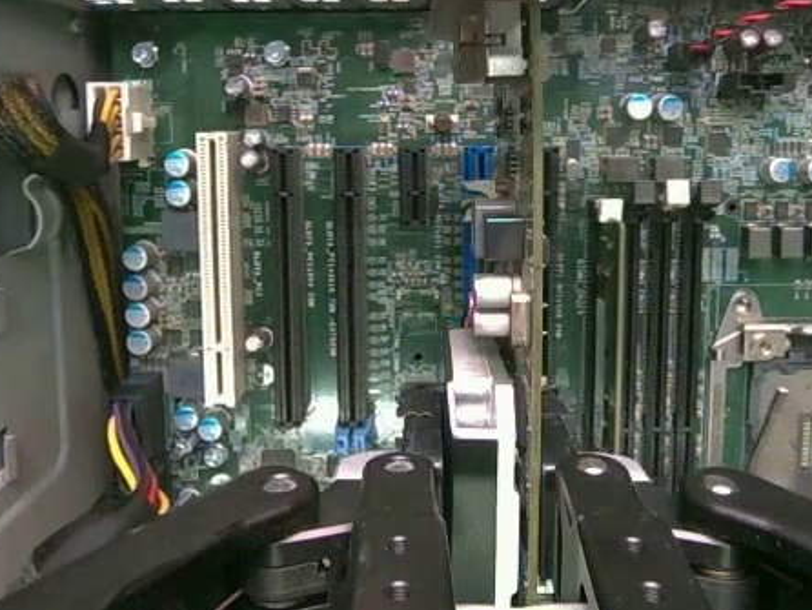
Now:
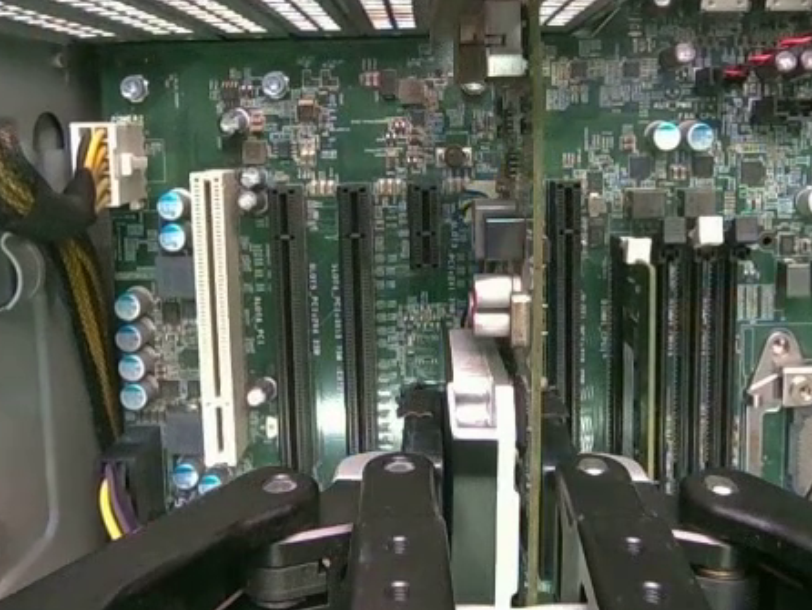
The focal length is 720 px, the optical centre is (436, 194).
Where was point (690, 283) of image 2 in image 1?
[660, 244]
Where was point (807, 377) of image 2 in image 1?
[767, 334]
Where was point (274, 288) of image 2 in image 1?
[272, 243]
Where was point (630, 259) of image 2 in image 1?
[603, 218]
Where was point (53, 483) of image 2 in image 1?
[64, 418]
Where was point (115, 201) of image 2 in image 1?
[127, 156]
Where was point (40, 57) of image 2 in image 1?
[60, 21]
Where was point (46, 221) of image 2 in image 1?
[67, 165]
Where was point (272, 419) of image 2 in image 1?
[268, 367]
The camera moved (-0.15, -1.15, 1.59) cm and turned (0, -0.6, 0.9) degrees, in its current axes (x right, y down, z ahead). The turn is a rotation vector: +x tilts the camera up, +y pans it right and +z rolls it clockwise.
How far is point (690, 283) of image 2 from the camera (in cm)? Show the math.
Same point in image 1: (660, 244)
Lens distortion: small
Corrected for the turn = (660, 244) rotated by (0, 0.6, -0.9) degrees = (669, 241)
Parallax in y = 241 - 283 = -42 px
Pixels from centre = 241 - 194 = 47 px
Depth = (focal length × move down - pixels from centre × move ahead) / parallax = (720 × (-1.15) - 47 × 1.59) / (-42) = (-828 - 74.73) / (-42) = -902.73 / (-42) = 21.5 cm
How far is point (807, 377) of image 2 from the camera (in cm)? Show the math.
Same point in image 1: (767, 334)
Lens distortion: small
Corrected for the turn = (767, 334) rotated by (0, 0.6, -0.9) degrees = (778, 329)
Parallax in y = 329 - 377 = -48 px
Pixels from centre = 329 - 194 = 135 px
Depth = (focal length × move down - pixels from centre × move ahead) / parallax = (720 × (-1.15) - 135 × 1.59) / (-48) = (-828 - 214.65) / (-48) = -1042.65 / (-48) = 21.7 cm
